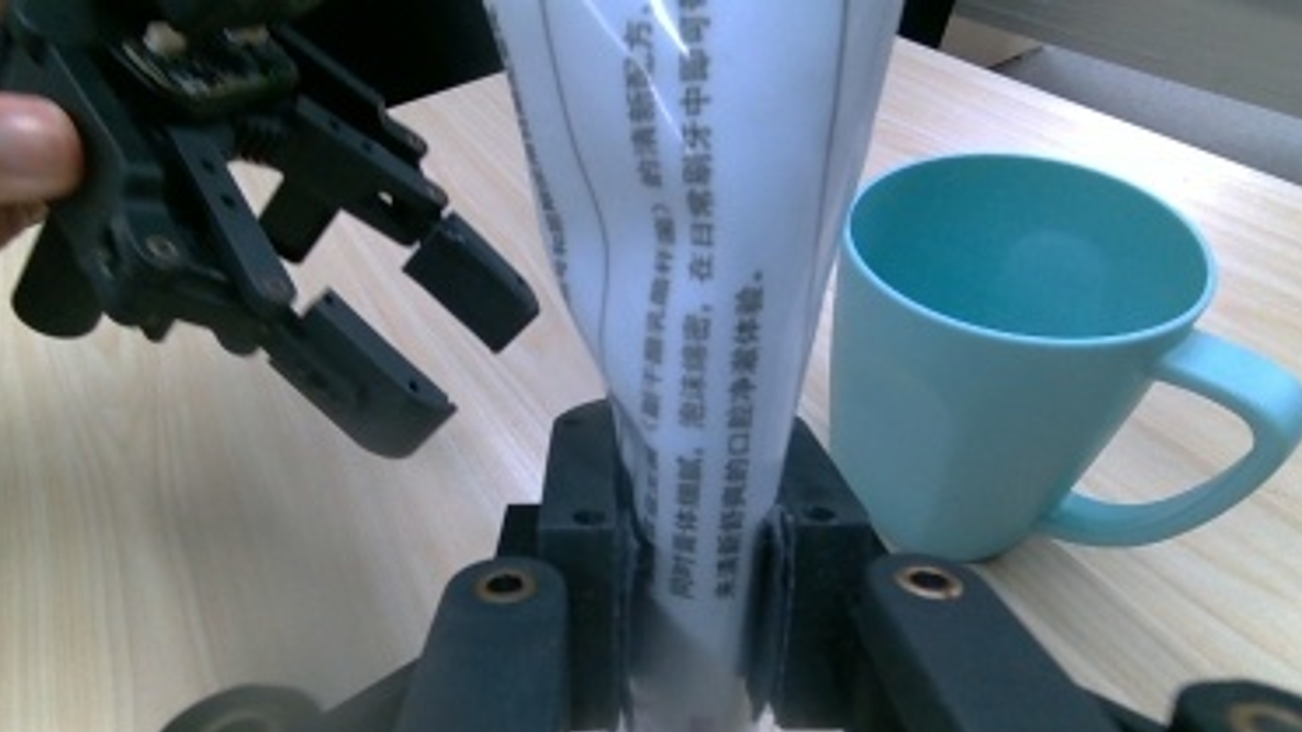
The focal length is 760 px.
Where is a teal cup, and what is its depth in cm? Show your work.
Position in the image: (1027, 274)
Edge pixels: (1071, 166), (1071, 541)
Size in pixels = 541 - 166 = 375 px
Physical size: about 10.9 cm
Distance = focal length * physical size / size in pixels = 760 * 10.9 / 375 = 22.1 cm
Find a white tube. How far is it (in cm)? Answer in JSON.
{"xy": [698, 99], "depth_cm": 5.6}
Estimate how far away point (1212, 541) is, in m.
0.239
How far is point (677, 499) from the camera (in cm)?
7.7
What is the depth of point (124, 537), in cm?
28.7
